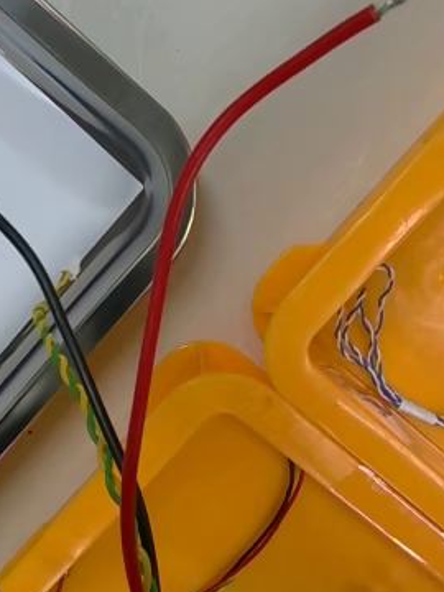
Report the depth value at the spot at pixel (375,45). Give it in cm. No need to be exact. About 27 cm
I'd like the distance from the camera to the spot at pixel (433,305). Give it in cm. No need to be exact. About 29 cm
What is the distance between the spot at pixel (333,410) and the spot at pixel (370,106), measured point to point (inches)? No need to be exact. About 5 in
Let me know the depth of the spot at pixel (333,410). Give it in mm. About 225 mm
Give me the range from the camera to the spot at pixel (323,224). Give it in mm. About 280 mm
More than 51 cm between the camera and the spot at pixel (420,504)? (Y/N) N
